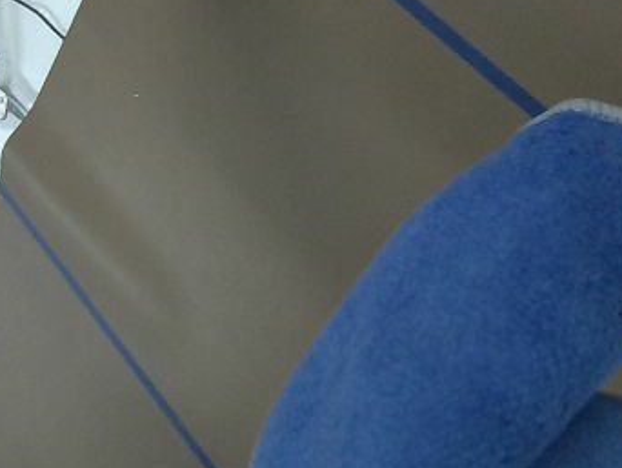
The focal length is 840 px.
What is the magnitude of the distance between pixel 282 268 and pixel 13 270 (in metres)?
0.324

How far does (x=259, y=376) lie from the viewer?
2.130 ft

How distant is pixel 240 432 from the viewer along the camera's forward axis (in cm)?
67.3

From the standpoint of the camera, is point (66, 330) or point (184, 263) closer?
point (184, 263)

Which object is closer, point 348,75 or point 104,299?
point 348,75

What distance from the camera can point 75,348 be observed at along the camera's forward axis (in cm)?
77.2

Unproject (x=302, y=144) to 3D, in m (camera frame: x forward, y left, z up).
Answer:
(0.581, 0.006, 0.062)

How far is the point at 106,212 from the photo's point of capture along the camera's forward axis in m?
0.711

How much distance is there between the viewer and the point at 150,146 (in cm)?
66.6

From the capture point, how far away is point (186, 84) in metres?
0.631

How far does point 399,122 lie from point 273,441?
37.4cm

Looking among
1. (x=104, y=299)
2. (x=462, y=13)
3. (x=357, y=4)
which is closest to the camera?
(x=462, y=13)

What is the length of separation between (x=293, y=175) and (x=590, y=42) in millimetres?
223

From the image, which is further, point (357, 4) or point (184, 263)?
point (184, 263)

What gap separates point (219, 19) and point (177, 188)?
0.139m

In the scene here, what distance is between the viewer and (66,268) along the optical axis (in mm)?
757

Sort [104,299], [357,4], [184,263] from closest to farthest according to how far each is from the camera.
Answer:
[357,4] → [184,263] → [104,299]

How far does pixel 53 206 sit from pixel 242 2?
0.284 metres

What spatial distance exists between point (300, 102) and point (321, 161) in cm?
4.3

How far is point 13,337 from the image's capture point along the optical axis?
0.825 meters

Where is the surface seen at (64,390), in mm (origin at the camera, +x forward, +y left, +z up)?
(793, 228, -144)

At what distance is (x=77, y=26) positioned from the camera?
686 millimetres

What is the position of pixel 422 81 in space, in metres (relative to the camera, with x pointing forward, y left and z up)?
(0.519, -0.070, 0.095)
